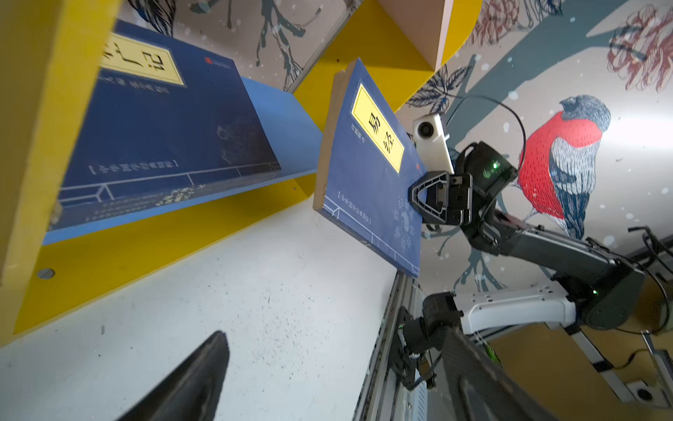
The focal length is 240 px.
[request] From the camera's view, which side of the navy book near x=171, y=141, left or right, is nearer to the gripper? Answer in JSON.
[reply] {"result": "right"}
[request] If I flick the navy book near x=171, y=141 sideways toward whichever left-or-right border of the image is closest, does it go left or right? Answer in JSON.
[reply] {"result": "left"}
